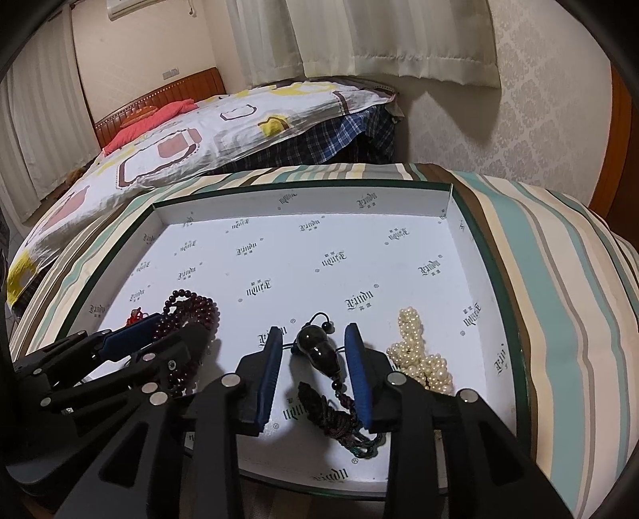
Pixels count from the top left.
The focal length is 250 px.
<question>How far does the spot at (168,131) lie from the point of view of this shot?
Options: 51.7 inches | 26.8 inches</question>
<answer>26.8 inches</answer>
<question>How far do you reckon the spot at (208,400) is from the spot at (464,117)?
Options: 22.4 inches | 33.1 inches | 72.3 inches | 48.9 inches</question>
<answer>33.1 inches</answer>
<question>Where along the depth axis is the spot at (242,83), counting from the camera?
Options: 202.3 inches | 360.2 inches | 113.7 inches | 63.8 inches</question>
<answer>63.8 inches</answer>
<question>Estimate depth: the spot at (208,400).
Options: 2.6 inches | 4.4 inches | 7.2 inches | 11.9 inches</question>
<answer>2.6 inches</answer>
